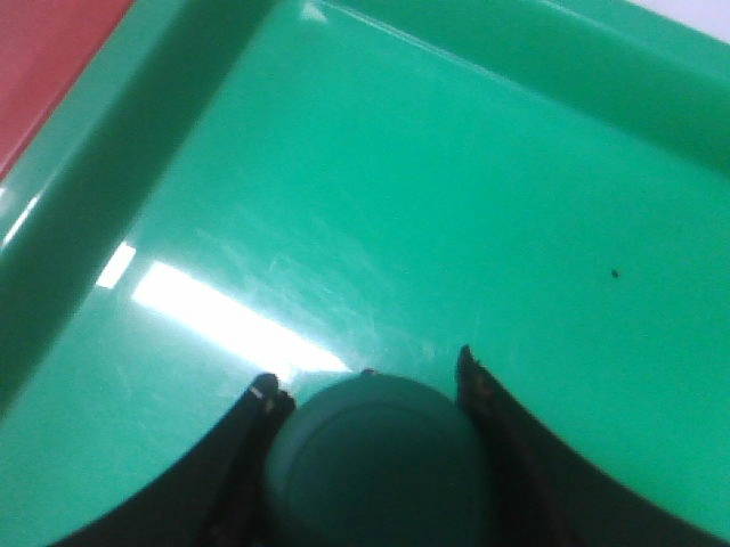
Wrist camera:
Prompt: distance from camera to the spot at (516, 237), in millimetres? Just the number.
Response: 188

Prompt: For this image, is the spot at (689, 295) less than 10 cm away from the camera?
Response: No

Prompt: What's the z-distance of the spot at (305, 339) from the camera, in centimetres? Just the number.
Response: 17.9

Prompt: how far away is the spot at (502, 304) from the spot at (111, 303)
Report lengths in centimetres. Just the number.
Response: 12.5

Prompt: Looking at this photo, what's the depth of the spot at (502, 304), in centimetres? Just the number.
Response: 18.2

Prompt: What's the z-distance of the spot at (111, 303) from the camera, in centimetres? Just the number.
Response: 18.0

